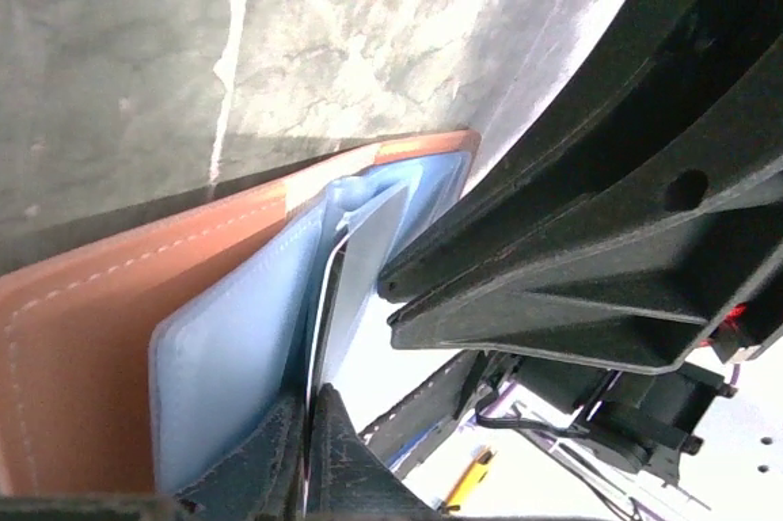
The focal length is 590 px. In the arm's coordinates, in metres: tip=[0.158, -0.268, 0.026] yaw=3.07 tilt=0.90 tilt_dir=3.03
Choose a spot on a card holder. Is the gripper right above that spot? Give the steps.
Card holder: pixel (61, 319)
Spot straight below the gripper: (260, 359)
Offset right in the picture ≈ -0.040 m
Offset up in the picture ≈ 0.062 m
Picture right, in the arm's axes = (cos(yaw), sin(yaw)) = (cos(3.07), sin(3.07)) = (-0.997, 0.072)
Picture up, in the arm's axes = (-sin(yaw), cos(yaw)) = (-0.072, -0.997)
Move = offset right * picture right + offset up * picture up = -0.040 * (-0.997, 0.072) + 0.062 * (-0.072, -0.997) = (0.035, -0.065) m
New position = tip + move = (0.158, -0.268) + (0.035, -0.065) = (0.193, -0.333) m
Distance to move = sqrt(0.035^2 + (-0.065)^2) = 0.074 m
Lined up (within 0.02 m)? 0.074 >= 0.02, so no
